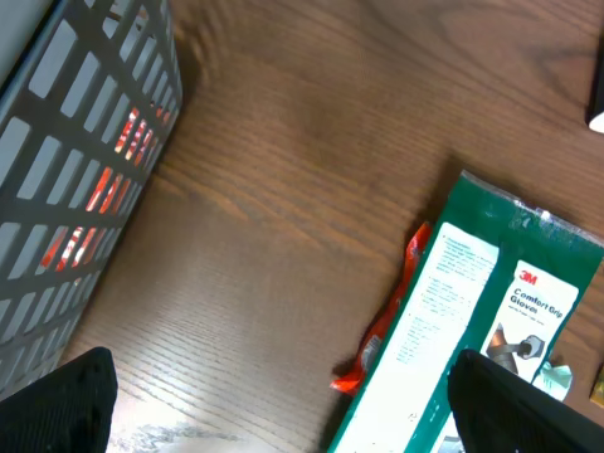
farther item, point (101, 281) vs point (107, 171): Point (101, 281).
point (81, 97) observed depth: 159 mm.
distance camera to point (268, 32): 380 mm.
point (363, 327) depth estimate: 374 mm.
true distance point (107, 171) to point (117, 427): 247 mm.
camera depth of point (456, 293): 333 mm.
